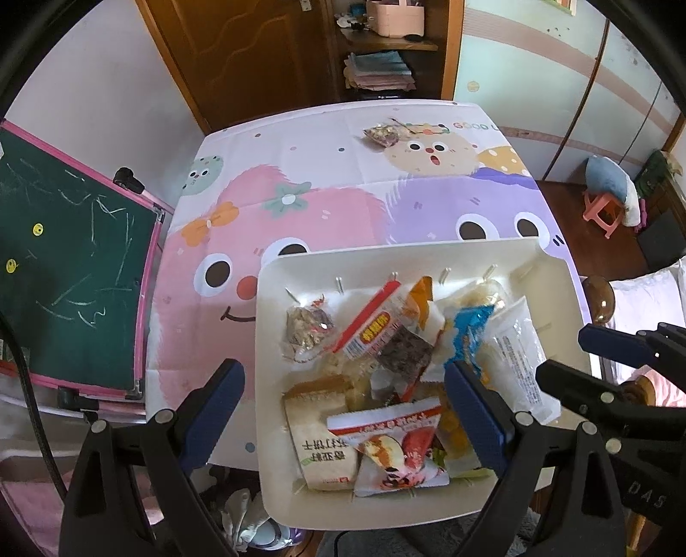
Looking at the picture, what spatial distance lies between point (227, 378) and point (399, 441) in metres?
0.146

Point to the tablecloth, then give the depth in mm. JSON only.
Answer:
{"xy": [344, 214], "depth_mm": 354}

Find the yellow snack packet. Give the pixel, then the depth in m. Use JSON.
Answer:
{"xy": [453, 432], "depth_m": 0.189}

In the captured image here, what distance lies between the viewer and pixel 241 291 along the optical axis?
1.076 ft

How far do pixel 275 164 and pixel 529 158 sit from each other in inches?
52.80

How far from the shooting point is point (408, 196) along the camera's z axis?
0.355m

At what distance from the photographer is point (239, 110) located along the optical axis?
1.217 meters

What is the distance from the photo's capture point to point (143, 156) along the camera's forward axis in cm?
80.9

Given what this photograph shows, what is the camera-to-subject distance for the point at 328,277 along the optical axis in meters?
0.274

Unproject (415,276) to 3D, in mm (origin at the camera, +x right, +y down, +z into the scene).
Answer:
(81, -16, 281)

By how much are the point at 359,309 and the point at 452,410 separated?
0.151 m

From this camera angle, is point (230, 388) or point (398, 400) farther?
point (398, 400)

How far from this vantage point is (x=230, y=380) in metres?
0.100

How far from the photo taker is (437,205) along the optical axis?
1.129 feet

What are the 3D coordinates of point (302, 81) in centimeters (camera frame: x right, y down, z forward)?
(-21.2, -114.5, 109.6)

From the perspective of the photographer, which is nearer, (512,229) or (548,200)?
(512,229)

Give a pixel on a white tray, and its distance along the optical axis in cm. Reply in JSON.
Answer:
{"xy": [274, 274], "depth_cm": 24.8}

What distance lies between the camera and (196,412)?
0.238 feet

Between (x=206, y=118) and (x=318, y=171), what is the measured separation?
144.1 cm

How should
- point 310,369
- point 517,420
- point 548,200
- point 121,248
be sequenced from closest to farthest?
point 517,420, point 310,369, point 121,248, point 548,200
